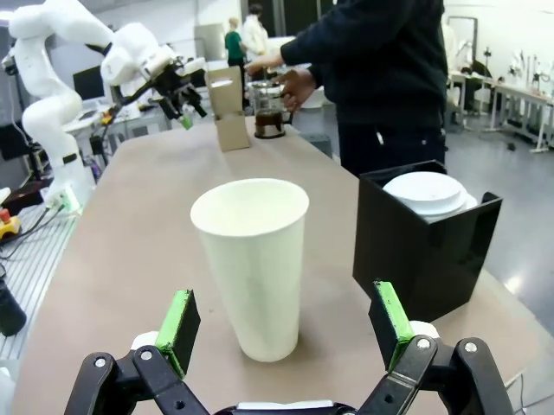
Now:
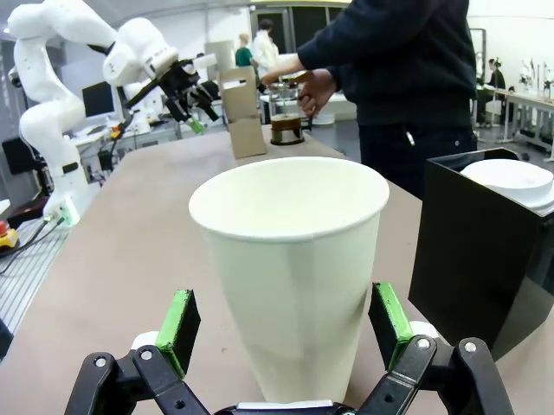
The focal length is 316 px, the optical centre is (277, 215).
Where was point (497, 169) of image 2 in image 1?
[415, 182]
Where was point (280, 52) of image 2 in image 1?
[269, 35]
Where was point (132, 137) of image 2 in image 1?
[123, 123]
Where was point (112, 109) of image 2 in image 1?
[102, 93]
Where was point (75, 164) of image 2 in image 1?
[74, 155]
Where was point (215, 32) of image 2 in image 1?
[205, 15]
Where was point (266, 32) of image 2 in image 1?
[255, 17]
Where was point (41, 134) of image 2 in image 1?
[43, 128]
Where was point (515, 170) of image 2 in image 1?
[428, 184]
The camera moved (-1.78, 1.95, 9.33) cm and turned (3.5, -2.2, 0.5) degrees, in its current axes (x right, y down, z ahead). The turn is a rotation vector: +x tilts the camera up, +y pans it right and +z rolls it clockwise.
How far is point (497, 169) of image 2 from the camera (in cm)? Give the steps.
In image 1: (415, 182)
Lens distortion: too large to triangulate
Depth by eye ≈ 19.6 cm
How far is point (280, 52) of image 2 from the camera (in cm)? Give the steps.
In image 1: (269, 35)
Lens distortion: too large to triangulate
Depth by eye ≈ 619.8 cm
